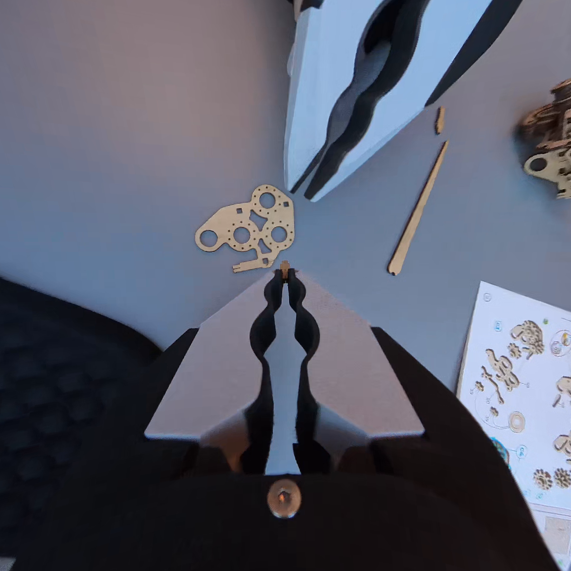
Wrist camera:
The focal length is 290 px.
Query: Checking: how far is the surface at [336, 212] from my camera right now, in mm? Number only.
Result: 195
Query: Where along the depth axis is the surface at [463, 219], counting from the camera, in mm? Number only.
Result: 212
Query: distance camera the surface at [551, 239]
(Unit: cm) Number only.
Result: 22.6
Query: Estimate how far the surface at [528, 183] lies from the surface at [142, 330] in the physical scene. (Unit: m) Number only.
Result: 0.297
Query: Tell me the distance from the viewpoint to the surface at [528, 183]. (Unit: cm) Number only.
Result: 22.4
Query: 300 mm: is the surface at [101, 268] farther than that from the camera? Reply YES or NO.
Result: NO
